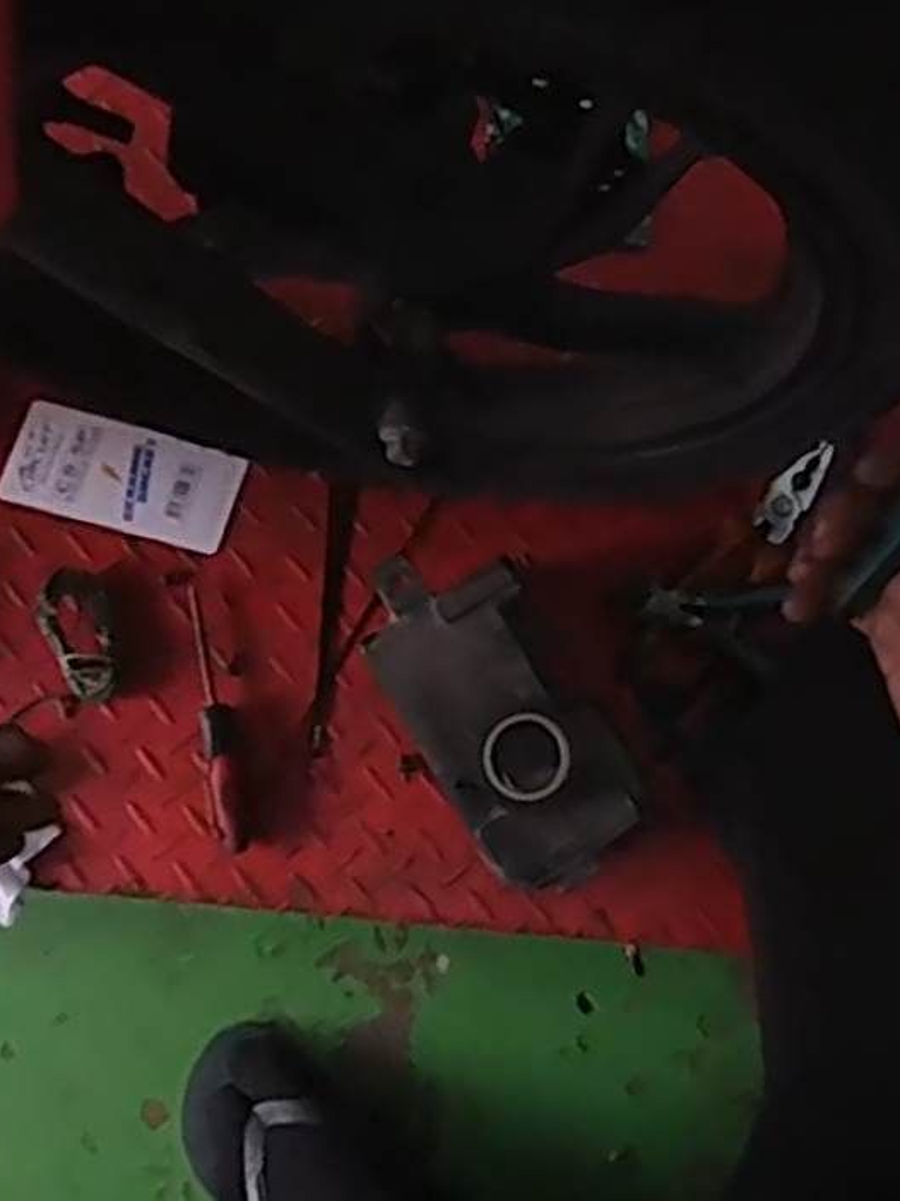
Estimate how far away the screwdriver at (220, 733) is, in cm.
71.4
